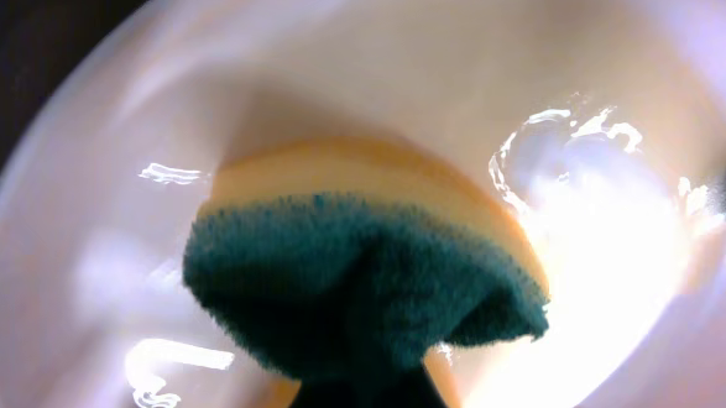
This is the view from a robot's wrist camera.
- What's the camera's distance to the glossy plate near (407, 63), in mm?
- Roughly 74mm from the viewpoint.
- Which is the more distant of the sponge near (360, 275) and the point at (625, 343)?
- the point at (625, 343)
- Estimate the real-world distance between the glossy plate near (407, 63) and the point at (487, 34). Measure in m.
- Somewhere around 0.016m.
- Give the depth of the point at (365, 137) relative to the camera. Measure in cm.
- That's 7.9cm.
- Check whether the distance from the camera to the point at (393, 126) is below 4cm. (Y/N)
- N.
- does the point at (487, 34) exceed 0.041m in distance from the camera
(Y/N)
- Y.
